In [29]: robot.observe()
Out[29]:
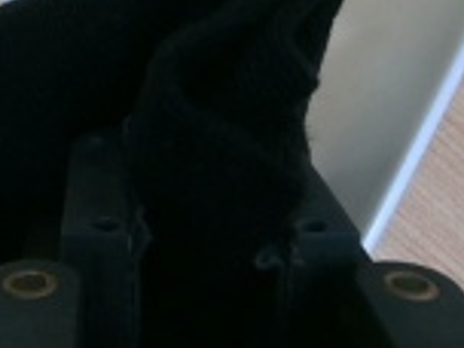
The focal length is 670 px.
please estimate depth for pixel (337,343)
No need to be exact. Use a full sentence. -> In camera coordinates, pixel (337,343) has a depth of 8 centimetres.
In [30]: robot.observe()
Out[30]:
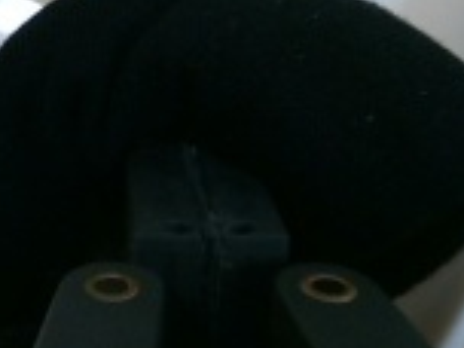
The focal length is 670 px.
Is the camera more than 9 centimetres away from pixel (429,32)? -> Yes.
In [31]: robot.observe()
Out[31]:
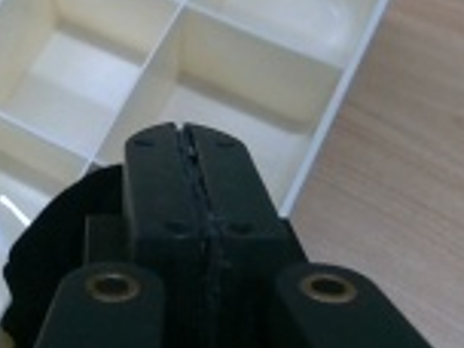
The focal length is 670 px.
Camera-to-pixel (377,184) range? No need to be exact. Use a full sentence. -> Pixel (377,184) is at a depth of 26 centimetres.
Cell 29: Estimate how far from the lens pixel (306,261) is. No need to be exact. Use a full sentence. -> The depth of pixel (306,261) is 8 centimetres.
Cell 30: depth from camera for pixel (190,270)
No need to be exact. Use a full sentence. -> Measured from the camera, pixel (190,270) is 8 centimetres away.
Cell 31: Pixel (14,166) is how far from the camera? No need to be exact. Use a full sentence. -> The camera is separated from pixel (14,166) by 25 centimetres.
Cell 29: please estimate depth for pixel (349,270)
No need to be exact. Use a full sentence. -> The depth at pixel (349,270) is 8 centimetres.
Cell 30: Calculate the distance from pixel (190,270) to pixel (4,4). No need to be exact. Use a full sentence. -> Measured in 3D, the distance from pixel (190,270) to pixel (4,4) is 9 centimetres.
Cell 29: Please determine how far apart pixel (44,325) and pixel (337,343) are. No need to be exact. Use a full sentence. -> A string stretched from pixel (44,325) to pixel (337,343) would measure 3 centimetres.
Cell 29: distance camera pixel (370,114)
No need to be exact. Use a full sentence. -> The camera's distance to pixel (370,114) comes out to 12 centimetres.
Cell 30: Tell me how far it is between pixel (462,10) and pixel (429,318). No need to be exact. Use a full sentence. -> The distance separating pixel (462,10) and pixel (429,318) is roughly 7 centimetres.
